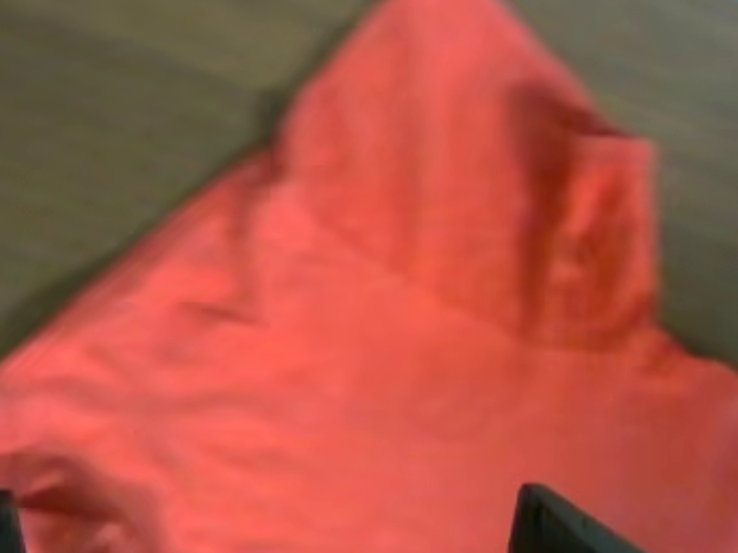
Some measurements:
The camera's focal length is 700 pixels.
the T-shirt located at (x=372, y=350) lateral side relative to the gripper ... Right.
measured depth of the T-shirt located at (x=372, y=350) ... 31.6 centimetres.
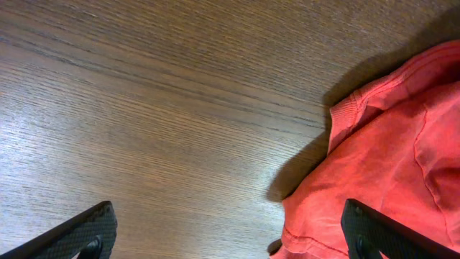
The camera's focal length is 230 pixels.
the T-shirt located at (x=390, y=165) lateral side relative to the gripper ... Right.
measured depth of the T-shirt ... 17.8 centimetres.
